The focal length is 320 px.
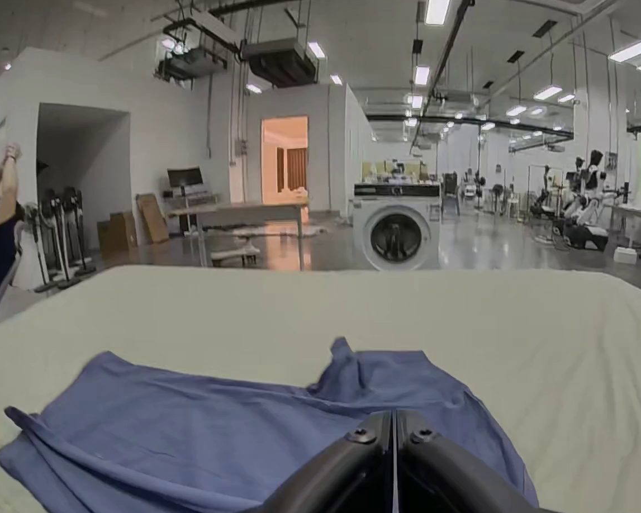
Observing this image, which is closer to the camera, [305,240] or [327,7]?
[305,240]

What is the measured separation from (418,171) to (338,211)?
2.198m

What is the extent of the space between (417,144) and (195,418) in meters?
8.049

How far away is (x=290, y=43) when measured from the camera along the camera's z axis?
499.9 centimetres

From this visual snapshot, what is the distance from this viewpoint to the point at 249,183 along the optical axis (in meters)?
7.250

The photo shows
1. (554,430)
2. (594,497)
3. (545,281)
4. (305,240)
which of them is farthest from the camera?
(305,240)

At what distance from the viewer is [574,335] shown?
1.512 feet

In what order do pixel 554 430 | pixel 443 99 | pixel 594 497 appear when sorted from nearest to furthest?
pixel 594 497 < pixel 554 430 < pixel 443 99

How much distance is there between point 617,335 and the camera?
0.424 meters

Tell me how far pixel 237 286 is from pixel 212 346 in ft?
1.139

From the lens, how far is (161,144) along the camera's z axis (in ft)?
18.188

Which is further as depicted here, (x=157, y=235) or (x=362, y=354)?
(x=157, y=235)

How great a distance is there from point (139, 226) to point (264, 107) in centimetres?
375.4

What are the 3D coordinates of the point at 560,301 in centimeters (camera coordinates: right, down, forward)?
(58.3, 10.7, 61.6)

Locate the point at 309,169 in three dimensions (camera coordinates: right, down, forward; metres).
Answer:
(-0.298, -1.933, 6.965)

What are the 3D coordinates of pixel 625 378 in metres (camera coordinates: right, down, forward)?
(0.466, 0.193, 0.306)

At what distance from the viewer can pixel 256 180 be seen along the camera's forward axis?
7221mm

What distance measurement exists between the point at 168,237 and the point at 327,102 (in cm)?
423.3

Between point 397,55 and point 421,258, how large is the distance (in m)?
7.843

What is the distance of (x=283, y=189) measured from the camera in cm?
752.3

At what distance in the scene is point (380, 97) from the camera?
7981 mm

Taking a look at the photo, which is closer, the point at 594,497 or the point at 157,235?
the point at 594,497

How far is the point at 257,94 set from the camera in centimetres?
678.3
